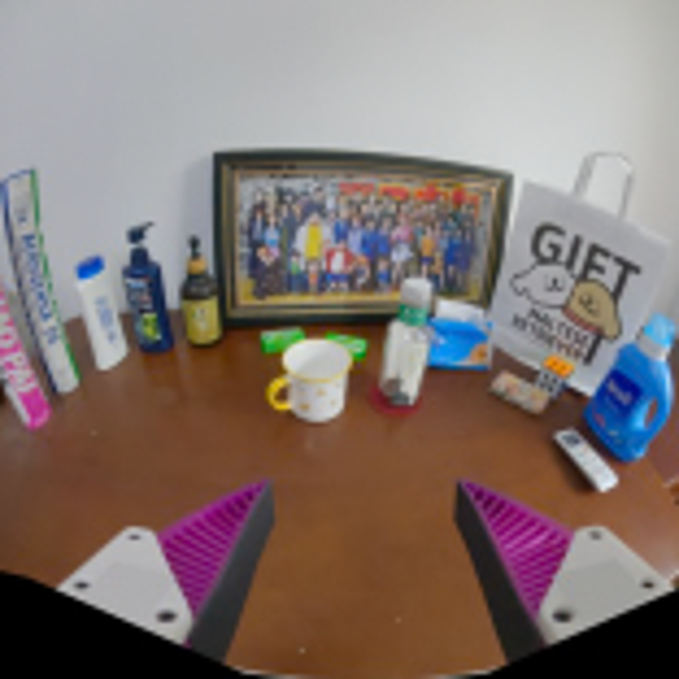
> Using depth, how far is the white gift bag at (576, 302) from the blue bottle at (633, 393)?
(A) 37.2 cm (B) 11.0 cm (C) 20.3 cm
C
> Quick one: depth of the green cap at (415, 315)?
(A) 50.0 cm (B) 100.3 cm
A
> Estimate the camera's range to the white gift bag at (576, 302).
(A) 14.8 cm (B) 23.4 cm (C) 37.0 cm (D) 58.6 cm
D
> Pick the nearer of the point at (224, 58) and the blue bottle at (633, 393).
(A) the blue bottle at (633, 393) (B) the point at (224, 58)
A
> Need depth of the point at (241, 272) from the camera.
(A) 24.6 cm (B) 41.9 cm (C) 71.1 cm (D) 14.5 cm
C
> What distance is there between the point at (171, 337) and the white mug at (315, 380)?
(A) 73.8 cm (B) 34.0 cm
B
